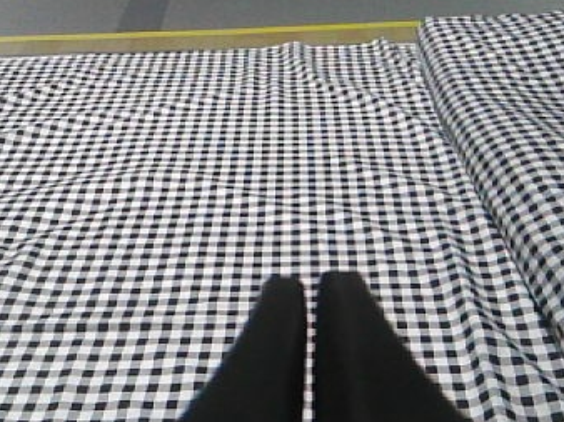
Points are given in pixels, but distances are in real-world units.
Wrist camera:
Between the spot at column 356, row 105 and the spot at column 204, row 10, the distance is 2.25 m.
Seen from the camera, the spot at column 214, row 142 lies at a depth of 1.17 m.
Comparing how far the spot at column 479, row 366 and the spot at column 152, row 202 are from the camera, the nearer is the spot at column 479, row 366.
The estimated depth of the spot at column 356, row 105 from the camera is 1.24 m.
